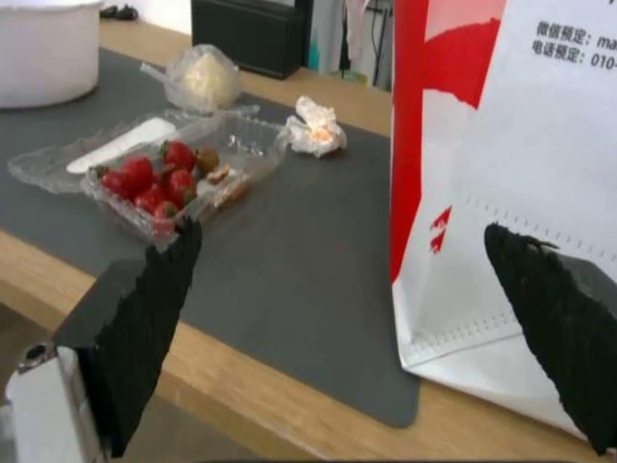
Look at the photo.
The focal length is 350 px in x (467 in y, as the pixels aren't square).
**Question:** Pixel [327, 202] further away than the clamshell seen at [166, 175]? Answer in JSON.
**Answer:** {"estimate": true}

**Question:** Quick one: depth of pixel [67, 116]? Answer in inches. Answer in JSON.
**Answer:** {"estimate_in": 16.9}

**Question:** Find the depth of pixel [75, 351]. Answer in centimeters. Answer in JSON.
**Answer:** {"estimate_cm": 7.0}

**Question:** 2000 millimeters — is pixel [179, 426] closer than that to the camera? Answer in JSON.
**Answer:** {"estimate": true}

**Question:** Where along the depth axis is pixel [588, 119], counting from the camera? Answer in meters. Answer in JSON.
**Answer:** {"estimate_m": 0.155}

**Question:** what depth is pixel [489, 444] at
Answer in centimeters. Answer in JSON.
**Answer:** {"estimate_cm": 20.9}

